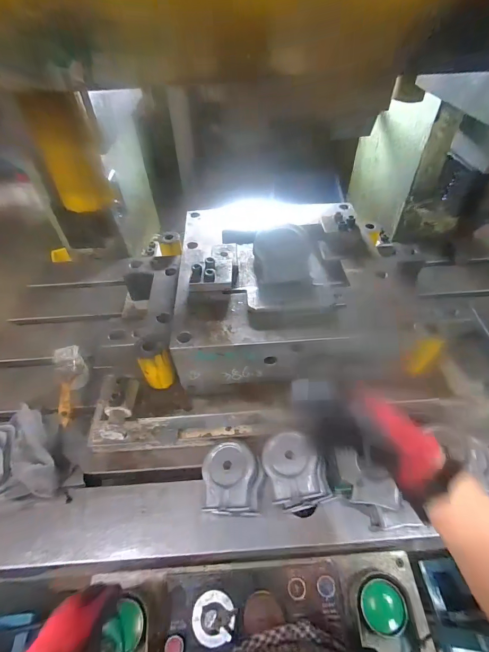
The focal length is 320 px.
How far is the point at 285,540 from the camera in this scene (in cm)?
56.9

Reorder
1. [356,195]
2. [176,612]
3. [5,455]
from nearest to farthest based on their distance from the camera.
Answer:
[176,612]
[5,455]
[356,195]

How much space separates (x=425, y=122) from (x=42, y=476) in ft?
3.968

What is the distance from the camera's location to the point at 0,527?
0.540 m

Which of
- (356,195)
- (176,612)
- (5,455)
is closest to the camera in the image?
(176,612)

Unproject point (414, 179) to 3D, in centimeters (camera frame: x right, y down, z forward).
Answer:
(51.1, -43.9, 95.8)

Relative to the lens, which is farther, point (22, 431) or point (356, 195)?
point (356, 195)

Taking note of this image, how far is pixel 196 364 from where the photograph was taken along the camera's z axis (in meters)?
0.516

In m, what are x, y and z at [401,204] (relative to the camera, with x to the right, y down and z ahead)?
(0.507, -0.391, 1.029)

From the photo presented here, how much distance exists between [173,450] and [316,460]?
1.032 feet

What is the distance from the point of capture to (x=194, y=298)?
541 millimetres

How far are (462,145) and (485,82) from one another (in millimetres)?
117

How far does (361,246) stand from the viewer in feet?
1.999

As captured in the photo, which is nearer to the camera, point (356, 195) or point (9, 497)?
point (9, 497)

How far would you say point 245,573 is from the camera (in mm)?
548

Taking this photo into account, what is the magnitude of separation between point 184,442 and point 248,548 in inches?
8.51

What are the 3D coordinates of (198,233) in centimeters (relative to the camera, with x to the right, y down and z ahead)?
(-9.7, -19.3, 66.7)

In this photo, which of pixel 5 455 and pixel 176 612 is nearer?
pixel 176 612

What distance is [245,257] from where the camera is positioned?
63.4cm

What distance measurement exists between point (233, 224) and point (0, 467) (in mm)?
634

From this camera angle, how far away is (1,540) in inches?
21.13

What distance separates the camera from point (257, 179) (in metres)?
1.484

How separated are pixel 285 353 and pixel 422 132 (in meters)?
0.813
